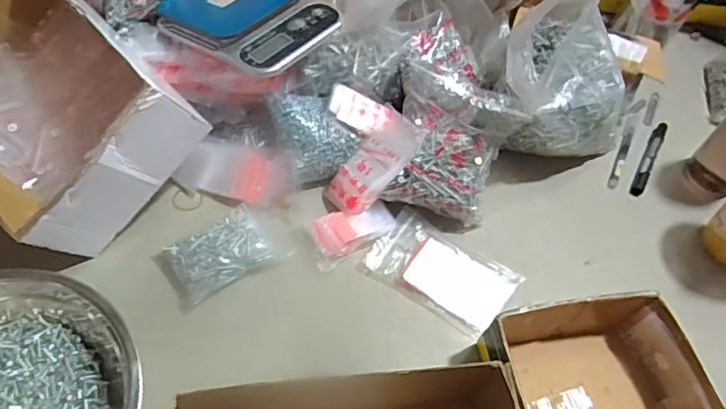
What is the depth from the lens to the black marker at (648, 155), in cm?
73.5
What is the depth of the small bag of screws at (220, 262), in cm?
59.4
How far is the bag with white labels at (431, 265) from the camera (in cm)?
61.2
